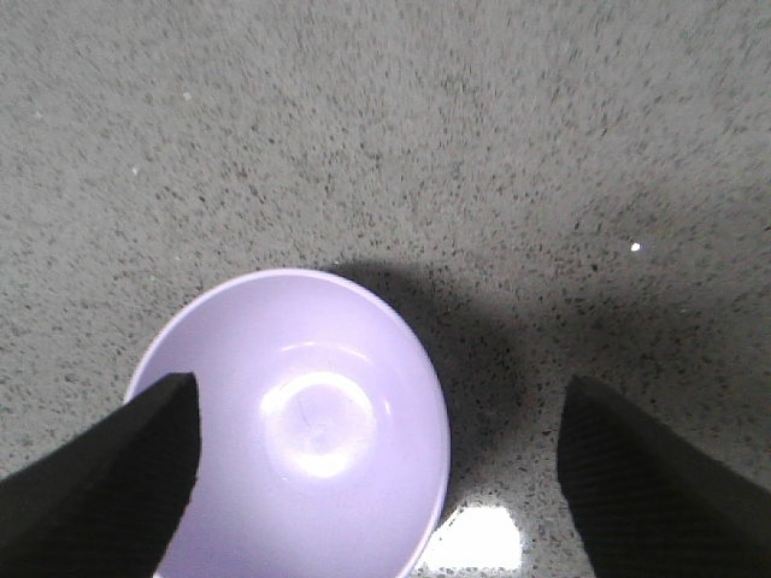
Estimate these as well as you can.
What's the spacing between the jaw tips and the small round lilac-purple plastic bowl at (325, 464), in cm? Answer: 14.8 cm.
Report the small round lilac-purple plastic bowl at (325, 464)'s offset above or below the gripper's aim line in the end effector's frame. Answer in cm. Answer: 9.8 cm down.
